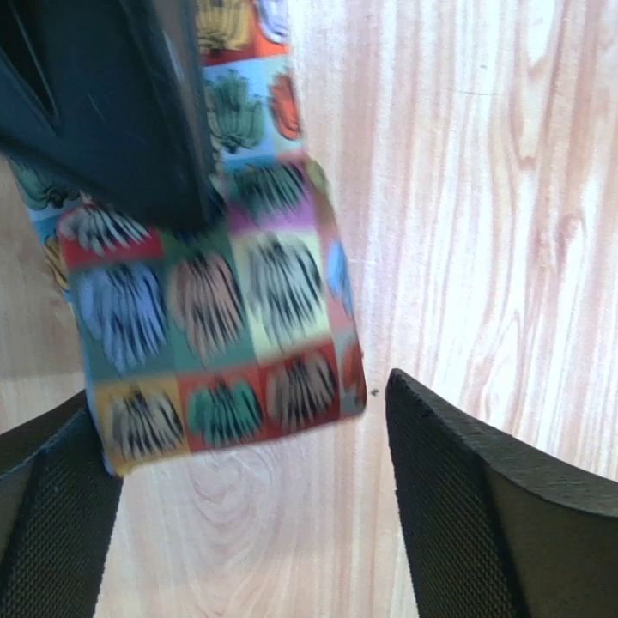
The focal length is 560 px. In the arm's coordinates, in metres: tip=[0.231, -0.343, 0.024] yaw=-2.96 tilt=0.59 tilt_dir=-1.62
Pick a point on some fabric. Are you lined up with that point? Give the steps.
Fabric: at (215, 310)
Going straight down, the gripper lands at: (251, 362)
Error right in the image ≈ -0.014 m
Error up in the image ≈ 0.031 m
Image right, in the arm's axes = (cos(yaw), sin(yaw)) = (cos(-2.96), sin(-2.96)) = (-0.984, -0.181)
Image up, in the arm's axes = (-sin(yaw), cos(yaw)) = (0.181, -0.984)
Move = error right × image right + error up × image up = -0.014 × (-0.984, -0.181) + 0.031 × (0.181, -0.984) = (0.019, -0.028) m
Goal = tip + move = (0.231, -0.343) + (0.019, -0.028) = (0.250, -0.371) m
Length of the move = √(0.019² + (-0.028)²) = 0.034 m
Lined up (within 0.02 m)? 0.034 ≥ 0.02, so no
